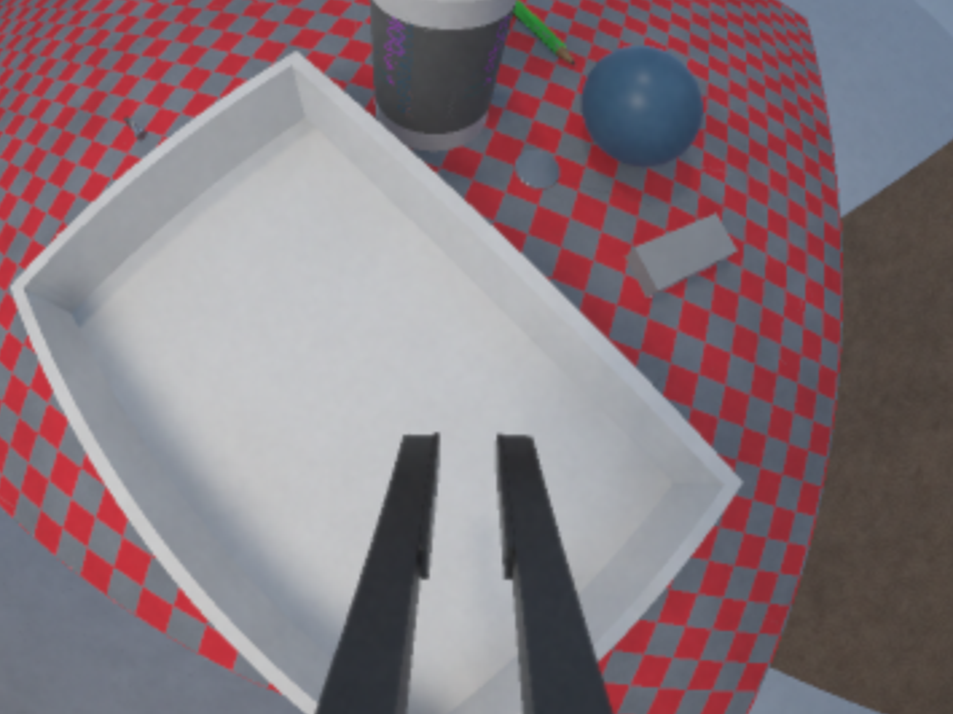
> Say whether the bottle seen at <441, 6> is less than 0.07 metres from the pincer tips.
no
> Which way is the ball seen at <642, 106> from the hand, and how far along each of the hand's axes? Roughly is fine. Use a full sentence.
Getting the fingertips onto the ball seen at <642, 106> requires moving 0.08 metres to the right, 0.09 metres up and 0.13 metres forward.
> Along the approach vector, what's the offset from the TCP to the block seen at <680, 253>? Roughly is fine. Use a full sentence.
In the pointing direction, the distance still to close between the jaws and the block seen at <680, 253> is 0.14 metres.
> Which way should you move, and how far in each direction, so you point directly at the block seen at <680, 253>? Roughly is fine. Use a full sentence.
Lining up the fingers on the block seen at <680, 253> means moving them 0.11 metres to the right and 0.02 metres up.
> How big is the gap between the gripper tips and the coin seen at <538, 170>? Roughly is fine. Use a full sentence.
The distance from the fingertips to the coin seen at <538, 170> is 0.18 metres.
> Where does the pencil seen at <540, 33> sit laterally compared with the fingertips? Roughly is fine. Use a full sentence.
Compared with the fingertips, the pencil seen at <540, 33> sits off to the side by 0.05 metres to the right.
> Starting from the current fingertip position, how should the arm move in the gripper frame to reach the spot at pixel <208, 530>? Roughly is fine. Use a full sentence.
Relative to the gripper's fingertips, the spot at pixel <208, 530> is positioned 0.11 metres to the left, 0.09 metres down and 0.05 metres forward.
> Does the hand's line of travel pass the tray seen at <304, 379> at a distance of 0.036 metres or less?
no
